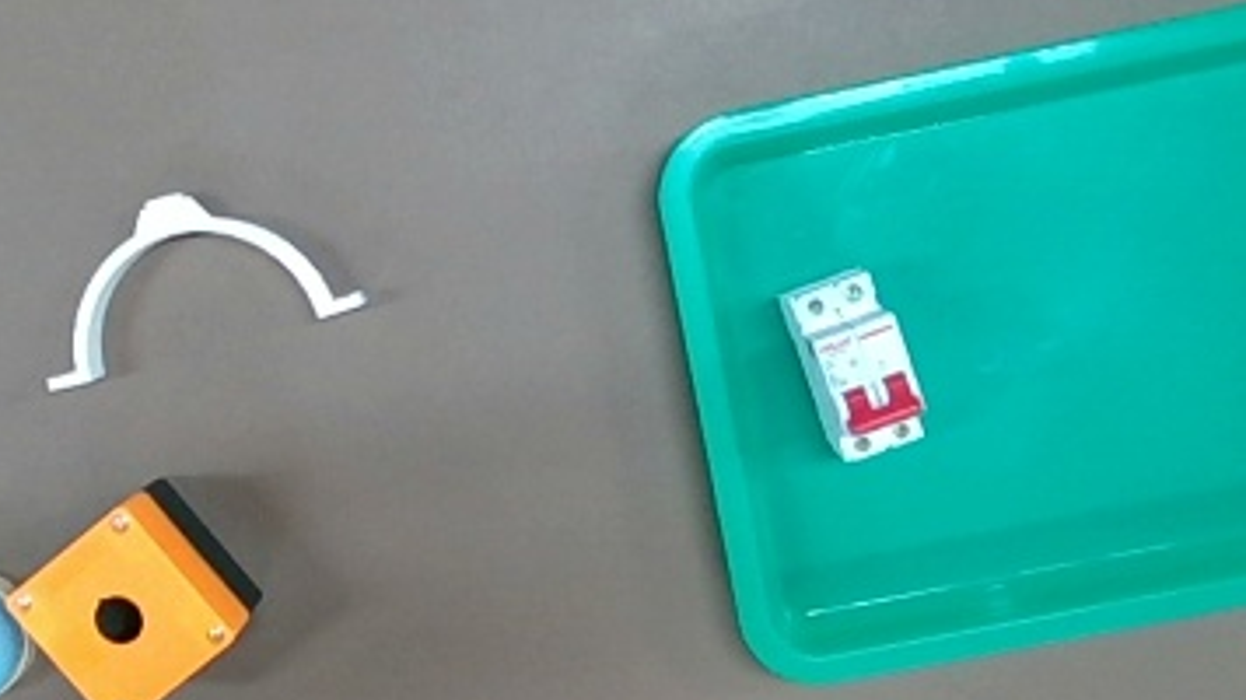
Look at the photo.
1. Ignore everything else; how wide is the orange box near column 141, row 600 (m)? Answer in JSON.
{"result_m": 0.087}
